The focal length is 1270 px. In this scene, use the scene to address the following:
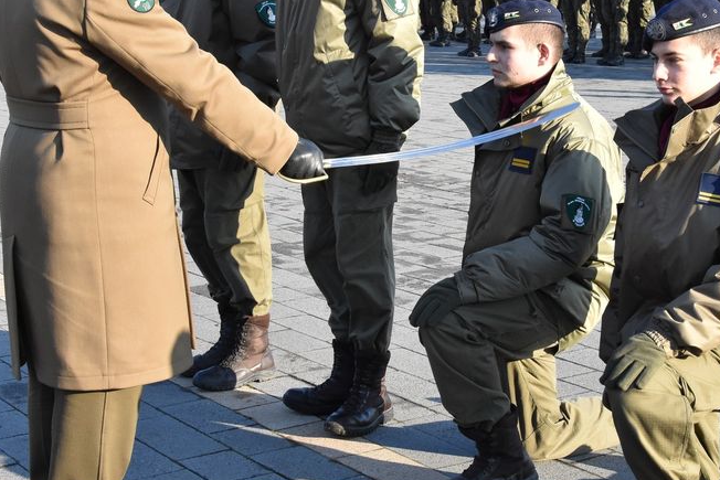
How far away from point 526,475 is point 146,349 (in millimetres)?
1348

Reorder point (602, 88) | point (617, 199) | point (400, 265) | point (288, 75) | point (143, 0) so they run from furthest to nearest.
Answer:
1. point (602, 88)
2. point (400, 265)
3. point (288, 75)
4. point (617, 199)
5. point (143, 0)

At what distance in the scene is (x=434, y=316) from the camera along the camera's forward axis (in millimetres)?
4160

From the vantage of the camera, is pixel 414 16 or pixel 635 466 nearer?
pixel 635 466

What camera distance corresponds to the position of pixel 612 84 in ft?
55.2

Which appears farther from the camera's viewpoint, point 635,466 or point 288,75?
point 288,75

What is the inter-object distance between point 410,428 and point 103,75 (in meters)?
2.00

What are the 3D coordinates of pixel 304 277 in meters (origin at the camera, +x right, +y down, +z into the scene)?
(-0.31, 0.21, 7.20)

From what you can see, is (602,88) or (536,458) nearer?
(536,458)

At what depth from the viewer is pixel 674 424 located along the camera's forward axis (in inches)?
138

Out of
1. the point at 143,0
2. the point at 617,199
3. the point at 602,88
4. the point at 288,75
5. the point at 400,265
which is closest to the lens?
the point at 143,0

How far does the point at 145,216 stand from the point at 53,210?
0.26 meters

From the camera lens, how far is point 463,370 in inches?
163

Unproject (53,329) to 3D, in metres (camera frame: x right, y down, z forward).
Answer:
(-0.87, 0.25, 3.72)

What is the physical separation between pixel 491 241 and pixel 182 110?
1215 mm

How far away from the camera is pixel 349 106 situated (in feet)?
16.2

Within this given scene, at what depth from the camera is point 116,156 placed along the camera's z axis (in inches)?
144

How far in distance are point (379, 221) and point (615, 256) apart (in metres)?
1.22

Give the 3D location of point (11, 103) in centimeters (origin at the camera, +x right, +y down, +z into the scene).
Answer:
(-100, -39, 373)

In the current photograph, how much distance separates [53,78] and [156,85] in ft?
0.90

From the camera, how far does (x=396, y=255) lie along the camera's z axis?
7594mm

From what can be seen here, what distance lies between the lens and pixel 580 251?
4.09 meters

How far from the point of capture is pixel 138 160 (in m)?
3.71
